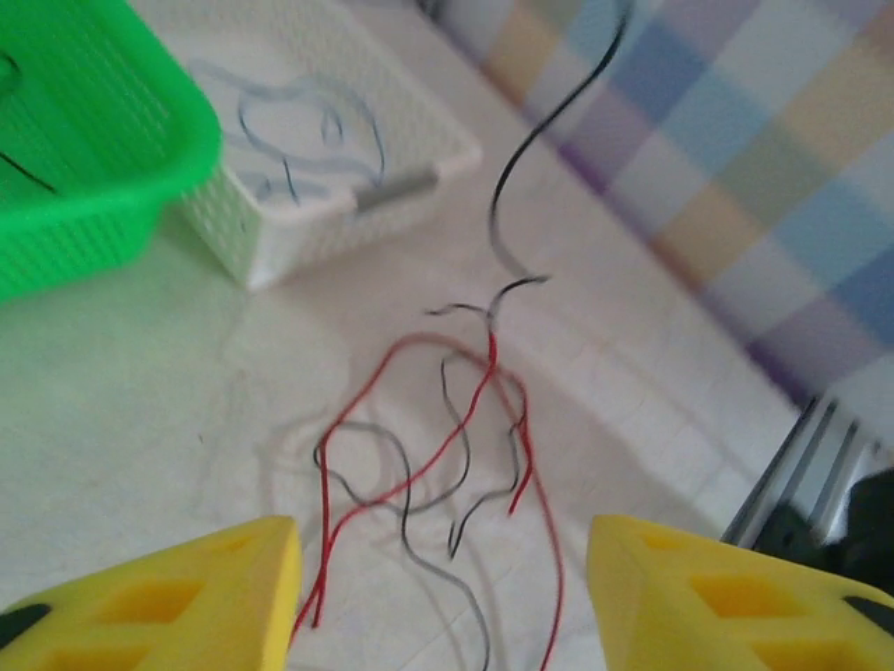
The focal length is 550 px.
| TCP approach distance the green basket at (109, 126) | 30 cm |
| the white basket at (261, 241) distance (gripper tips) | 27 cm |
| fingertip aim correction toward the green basket at (109, 126) | 21 cm left, then 4 cm up |
